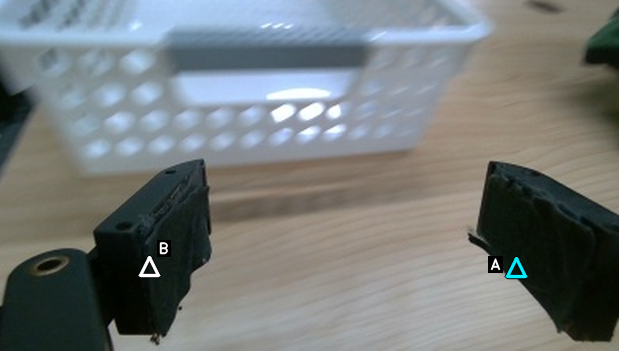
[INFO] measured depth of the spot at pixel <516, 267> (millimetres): 84
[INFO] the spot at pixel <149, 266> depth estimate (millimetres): 65
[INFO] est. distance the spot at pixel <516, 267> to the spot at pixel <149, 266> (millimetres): 84
